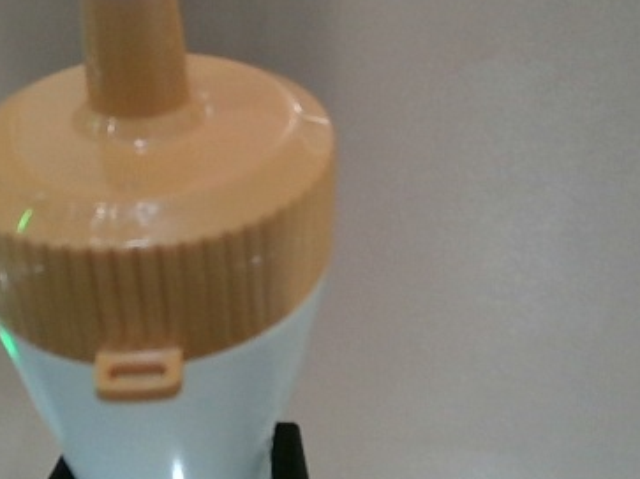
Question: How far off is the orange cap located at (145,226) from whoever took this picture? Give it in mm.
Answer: 78 mm

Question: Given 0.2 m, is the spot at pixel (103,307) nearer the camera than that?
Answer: yes

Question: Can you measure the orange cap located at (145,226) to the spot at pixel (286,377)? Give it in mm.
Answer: 211 mm

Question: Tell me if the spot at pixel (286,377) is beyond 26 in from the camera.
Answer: no

